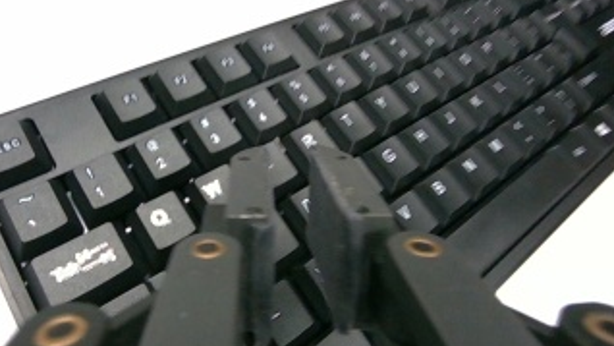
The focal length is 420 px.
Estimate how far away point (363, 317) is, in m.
0.077
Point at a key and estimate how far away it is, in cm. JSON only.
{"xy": [85, 271], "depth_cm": 10.7}
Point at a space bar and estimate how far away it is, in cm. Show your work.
Position in the image: (483, 238)
Endpoints: (501, 192), (532, 226)
Span in pixels = √((532 - 501)² + (226 - 192)²) = 46 px
Actual span ≈ 1.6 cm
Depth = focal length · actual span / span in pixels = 420 · 1.6 / 46 = 14.6 cm
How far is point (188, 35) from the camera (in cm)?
18.4
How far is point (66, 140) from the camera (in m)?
0.125
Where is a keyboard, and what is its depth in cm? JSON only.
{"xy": [475, 76], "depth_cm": 18.3}
